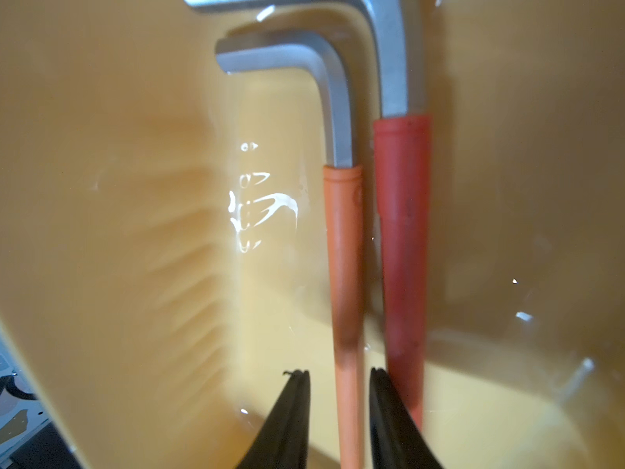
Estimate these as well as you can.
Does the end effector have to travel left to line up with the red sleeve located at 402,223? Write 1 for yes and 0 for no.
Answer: 0
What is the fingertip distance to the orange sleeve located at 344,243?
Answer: The orange sleeve located at 344,243 sits 51 mm from the gripper's fingertips.
